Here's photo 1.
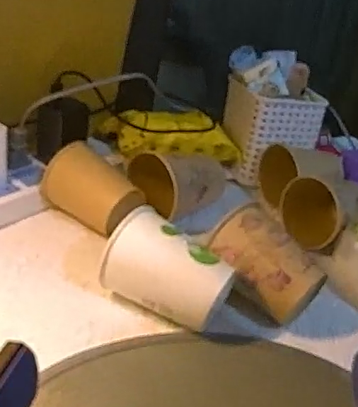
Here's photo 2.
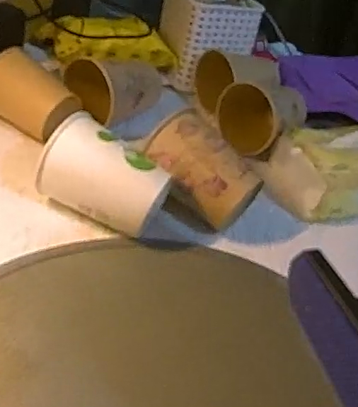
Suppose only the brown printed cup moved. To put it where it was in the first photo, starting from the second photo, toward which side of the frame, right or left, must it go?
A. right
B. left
A. right

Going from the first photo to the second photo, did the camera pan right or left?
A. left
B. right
B. right

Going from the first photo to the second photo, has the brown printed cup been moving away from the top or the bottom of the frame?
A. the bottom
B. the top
A. the bottom

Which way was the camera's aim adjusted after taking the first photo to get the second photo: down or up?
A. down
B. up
A. down

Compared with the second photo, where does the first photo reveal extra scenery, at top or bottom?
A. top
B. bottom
A. top

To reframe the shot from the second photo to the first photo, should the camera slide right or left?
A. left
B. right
A. left

